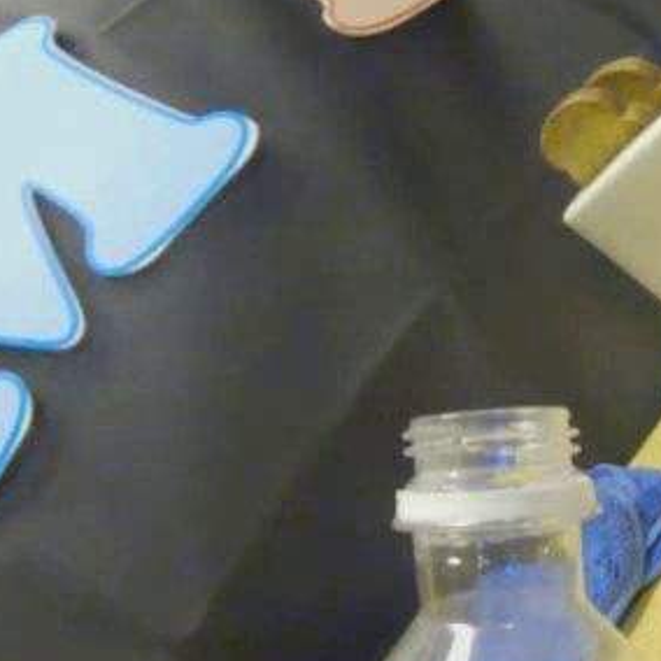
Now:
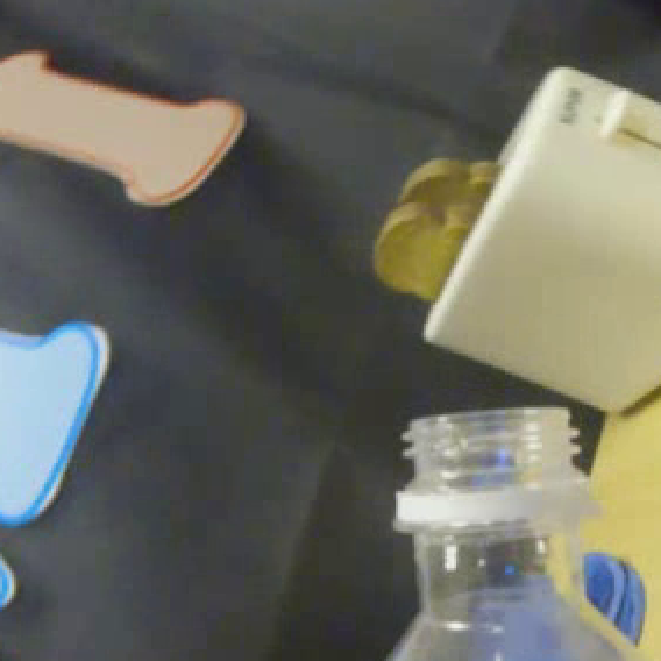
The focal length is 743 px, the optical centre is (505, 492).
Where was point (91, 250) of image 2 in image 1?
[270, 56]
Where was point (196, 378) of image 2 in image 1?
[330, 191]
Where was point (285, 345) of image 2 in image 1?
[425, 186]
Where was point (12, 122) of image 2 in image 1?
out of view
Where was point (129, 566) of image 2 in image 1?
[205, 347]
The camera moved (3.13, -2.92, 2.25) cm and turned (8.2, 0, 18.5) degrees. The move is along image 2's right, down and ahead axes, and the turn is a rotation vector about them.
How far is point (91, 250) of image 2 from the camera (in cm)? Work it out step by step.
Same point in image 1: (270, 56)
Lens distortion: too large to triangulate
Estimated depth ≈ 45.1 cm
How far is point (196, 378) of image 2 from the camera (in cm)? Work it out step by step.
Same point in image 1: (330, 191)
Lens distortion: too large to triangulate
Estimated depth ≈ 46.0 cm
